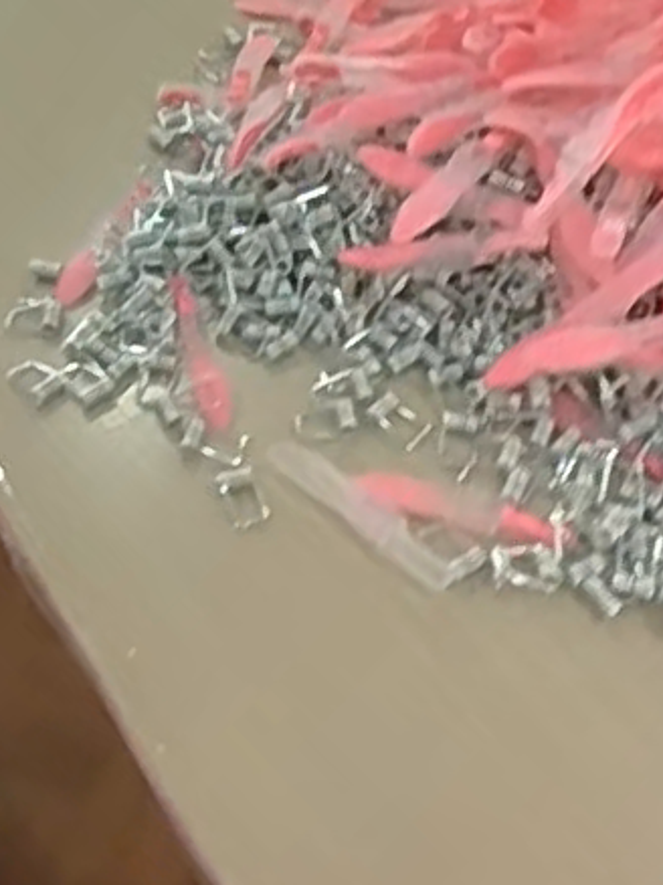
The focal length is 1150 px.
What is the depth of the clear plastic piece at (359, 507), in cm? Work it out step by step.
Opposite edges: (273, 442), (449, 585)
Physical span ≈ 8.2 cm
Span in the image = √((449 − 273)² + (585 − 442)²) = 227 px
Distance = focal length × physical span / span in the image = 1150 × 8.2 / 227 = 41.5 cm
